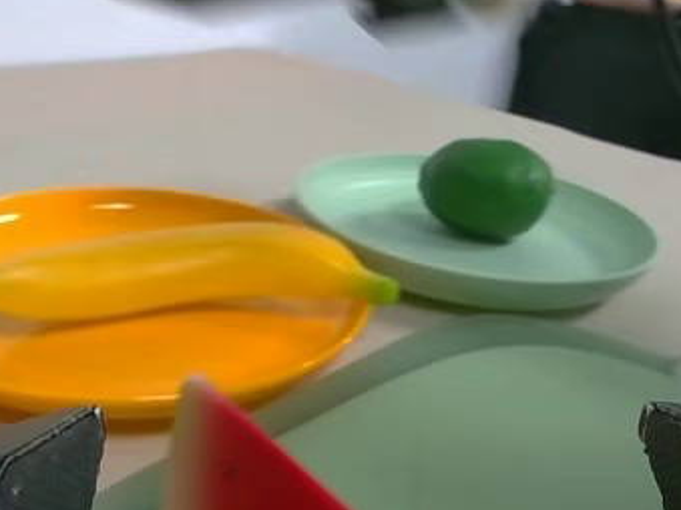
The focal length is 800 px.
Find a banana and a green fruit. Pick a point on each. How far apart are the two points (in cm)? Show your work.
Banana: at (173, 266), depth: about 31.4 cm
Green fruit: at (485, 187), depth: about 40.3 cm
Offset in the image plane: about 15.2 cm
Depth offset = 40.3 - 31.4 = 8.9 cm
Straight-line distance = sqrt(offset in the image plane^2 + depth offset^2) = sqrt(15.2^2 + 8.9^2) = 17.6 cm
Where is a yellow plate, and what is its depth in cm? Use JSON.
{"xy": [125, 350], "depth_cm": 30.4}
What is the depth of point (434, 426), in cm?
28.2
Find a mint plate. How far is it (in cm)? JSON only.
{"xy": [605, 247], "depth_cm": 42.7}
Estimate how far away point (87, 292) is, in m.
0.303
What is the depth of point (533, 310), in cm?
35.9
